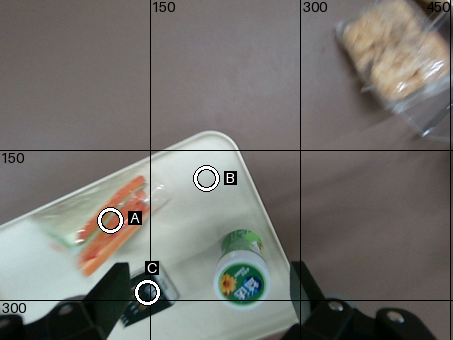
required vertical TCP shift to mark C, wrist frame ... 0.115 m down
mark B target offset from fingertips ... 0.019 m to the left; 0.022 m up; 0.177 m forward
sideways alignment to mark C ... 0.090 m to the left
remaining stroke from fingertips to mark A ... 0.123 m
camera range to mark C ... 0.327 m
